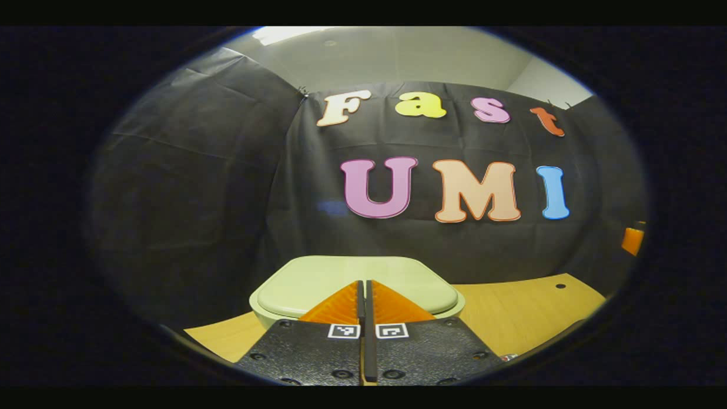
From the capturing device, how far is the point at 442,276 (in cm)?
65.7

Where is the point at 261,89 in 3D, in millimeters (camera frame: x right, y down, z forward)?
(-512, -656, 642)

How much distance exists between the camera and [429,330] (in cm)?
6.1

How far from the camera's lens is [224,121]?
50.4 centimetres

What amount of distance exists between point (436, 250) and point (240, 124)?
99.6 cm

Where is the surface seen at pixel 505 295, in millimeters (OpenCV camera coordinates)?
(568, 409, 489)

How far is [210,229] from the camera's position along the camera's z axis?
1.630ft

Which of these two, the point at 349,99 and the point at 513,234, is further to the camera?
the point at 349,99

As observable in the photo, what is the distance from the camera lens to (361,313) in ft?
0.287

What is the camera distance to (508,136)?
0.544 metres

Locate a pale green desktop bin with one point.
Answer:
(336, 275)

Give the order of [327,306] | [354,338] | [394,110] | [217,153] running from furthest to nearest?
[394,110]
[217,153]
[327,306]
[354,338]

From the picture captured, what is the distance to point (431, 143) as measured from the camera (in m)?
0.662

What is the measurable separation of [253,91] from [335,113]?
454 millimetres

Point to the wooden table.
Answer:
[520, 317]

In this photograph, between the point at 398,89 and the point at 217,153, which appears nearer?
the point at 217,153

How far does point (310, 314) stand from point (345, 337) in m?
0.034

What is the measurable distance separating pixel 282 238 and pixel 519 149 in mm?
1170

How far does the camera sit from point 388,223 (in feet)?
2.378
